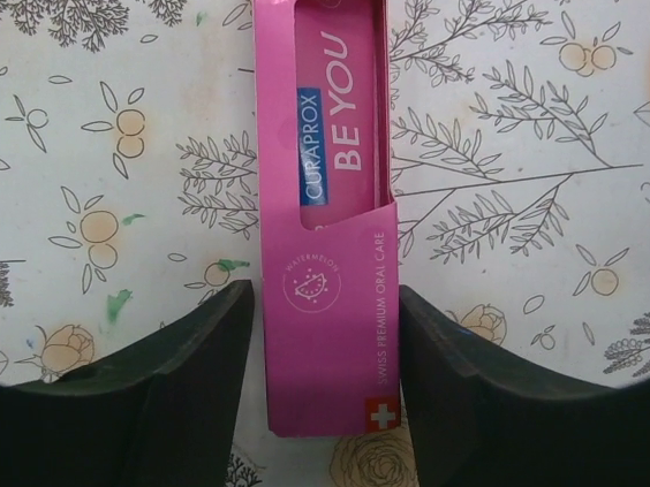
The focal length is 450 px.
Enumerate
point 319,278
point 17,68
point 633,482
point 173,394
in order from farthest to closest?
point 17,68 > point 319,278 > point 173,394 > point 633,482

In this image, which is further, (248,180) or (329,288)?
(248,180)

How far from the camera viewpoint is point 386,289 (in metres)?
0.120

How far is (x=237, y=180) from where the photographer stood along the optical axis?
0.151 m

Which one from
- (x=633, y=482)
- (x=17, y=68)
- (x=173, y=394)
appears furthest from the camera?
(x=17, y=68)

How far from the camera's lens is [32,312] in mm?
152

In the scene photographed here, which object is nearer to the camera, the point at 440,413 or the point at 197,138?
the point at 440,413

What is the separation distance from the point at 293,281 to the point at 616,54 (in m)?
0.133

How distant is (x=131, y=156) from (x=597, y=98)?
158 millimetres

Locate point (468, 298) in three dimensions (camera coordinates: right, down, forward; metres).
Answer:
(0.049, 0.019, 0.153)

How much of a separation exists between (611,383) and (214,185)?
152 millimetres

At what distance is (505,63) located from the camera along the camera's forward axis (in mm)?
150

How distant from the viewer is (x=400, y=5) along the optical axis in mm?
149

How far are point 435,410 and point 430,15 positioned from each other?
12.4cm

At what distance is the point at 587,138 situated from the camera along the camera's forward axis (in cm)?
15.1

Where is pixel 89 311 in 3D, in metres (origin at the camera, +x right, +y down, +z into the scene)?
(-0.080, 0.023, 0.153)

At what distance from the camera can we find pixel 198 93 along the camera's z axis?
0.150 meters

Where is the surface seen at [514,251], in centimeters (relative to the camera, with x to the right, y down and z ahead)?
(6.4, 0.3, 15.3)

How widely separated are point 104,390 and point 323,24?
104mm

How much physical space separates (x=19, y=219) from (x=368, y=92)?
0.123 metres

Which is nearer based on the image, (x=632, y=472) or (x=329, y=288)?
(x=632, y=472)

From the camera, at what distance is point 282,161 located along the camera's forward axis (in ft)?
0.381

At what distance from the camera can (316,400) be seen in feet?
0.401
